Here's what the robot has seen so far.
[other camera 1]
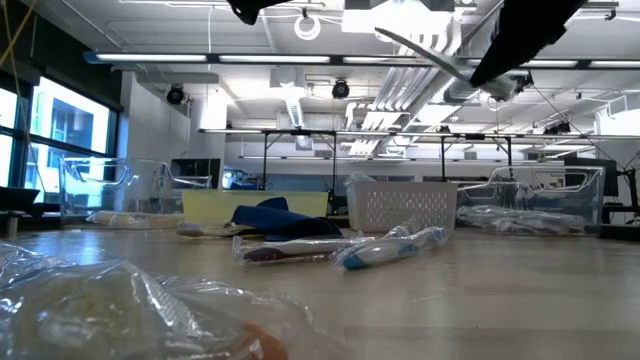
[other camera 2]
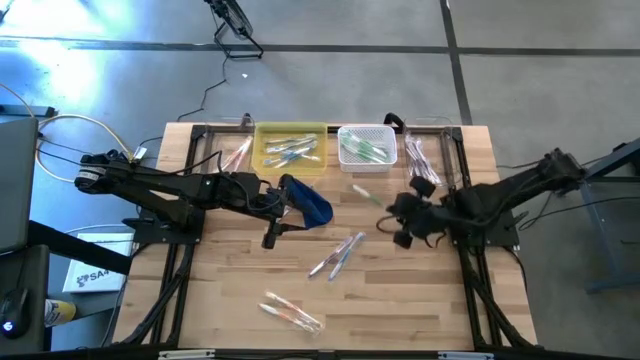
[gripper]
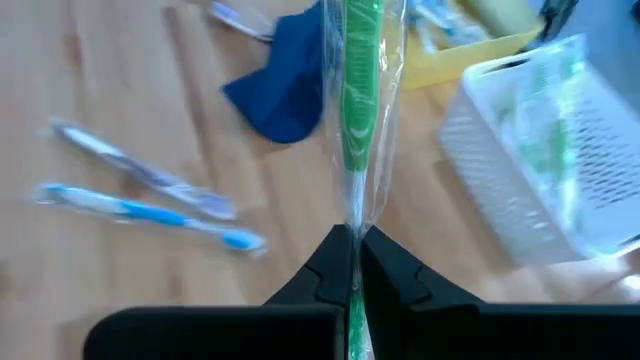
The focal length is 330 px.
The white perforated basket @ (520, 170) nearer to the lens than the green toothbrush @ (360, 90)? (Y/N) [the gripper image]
N

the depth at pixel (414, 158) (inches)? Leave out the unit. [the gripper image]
13.8

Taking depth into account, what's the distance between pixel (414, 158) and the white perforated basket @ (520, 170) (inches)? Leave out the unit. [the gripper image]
4.3

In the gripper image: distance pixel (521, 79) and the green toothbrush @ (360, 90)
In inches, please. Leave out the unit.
12.4

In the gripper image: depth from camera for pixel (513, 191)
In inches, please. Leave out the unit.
11.0

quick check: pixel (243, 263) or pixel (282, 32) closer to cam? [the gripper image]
pixel (243, 263)

